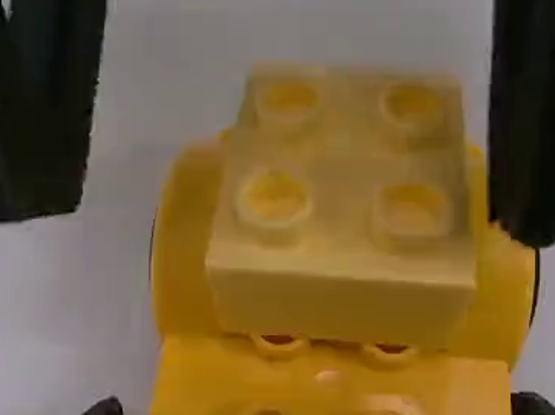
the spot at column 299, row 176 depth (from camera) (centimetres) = 7
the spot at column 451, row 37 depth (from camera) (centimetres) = 15
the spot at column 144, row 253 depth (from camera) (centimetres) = 12
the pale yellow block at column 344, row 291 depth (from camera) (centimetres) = 7
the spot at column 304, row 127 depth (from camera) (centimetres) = 7
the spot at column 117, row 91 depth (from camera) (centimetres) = 14
